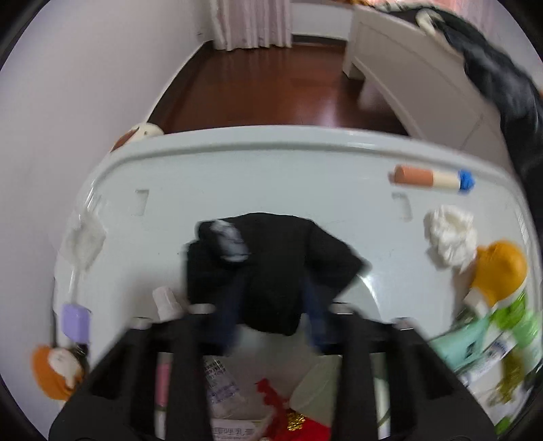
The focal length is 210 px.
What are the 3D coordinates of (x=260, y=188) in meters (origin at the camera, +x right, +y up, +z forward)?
(-0.013, 0.031, 0.202)

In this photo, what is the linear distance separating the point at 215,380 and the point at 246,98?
1.241 meters

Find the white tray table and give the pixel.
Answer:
(272, 170)

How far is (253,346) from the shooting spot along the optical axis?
0.418 feet

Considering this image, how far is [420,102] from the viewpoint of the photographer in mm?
443

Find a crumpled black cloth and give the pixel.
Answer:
(272, 258)

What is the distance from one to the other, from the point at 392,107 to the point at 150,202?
2.689ft

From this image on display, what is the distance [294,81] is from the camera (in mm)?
1193

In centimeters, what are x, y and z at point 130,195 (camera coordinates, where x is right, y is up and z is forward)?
(-16.3, 2.9, 19.6)

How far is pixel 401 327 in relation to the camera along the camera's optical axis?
62 millimetres

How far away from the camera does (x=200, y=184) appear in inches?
8.00

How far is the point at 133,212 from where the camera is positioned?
0.605 feet

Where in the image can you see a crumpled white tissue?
(450, 236)

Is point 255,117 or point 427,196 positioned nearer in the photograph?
point 427,196

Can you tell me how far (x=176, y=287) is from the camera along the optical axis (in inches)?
5.81

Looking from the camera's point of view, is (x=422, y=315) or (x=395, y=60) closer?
(x=422, y=315)

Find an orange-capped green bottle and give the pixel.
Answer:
[499,268]

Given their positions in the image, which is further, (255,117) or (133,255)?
(255,117)

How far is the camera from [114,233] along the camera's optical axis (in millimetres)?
170

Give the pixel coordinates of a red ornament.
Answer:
(295, 417)

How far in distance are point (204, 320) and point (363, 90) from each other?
4.245 feet

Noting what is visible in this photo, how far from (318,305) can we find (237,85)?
1.443m
